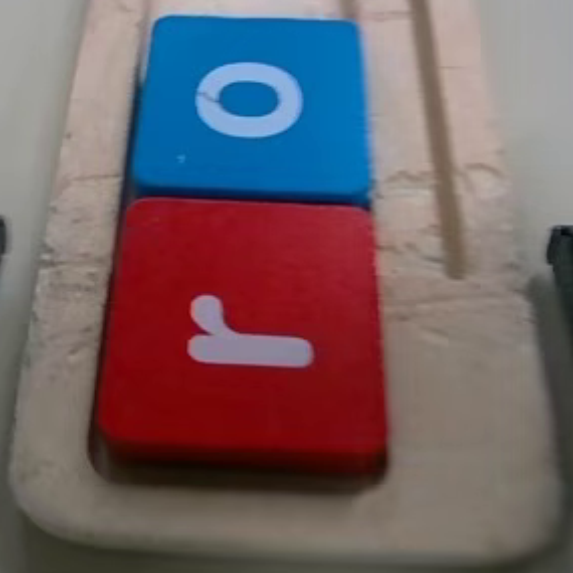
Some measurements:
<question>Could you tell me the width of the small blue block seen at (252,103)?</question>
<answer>It measures about 29 mm.</answer>
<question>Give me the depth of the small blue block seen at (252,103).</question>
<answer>103 mm or so.</answer>
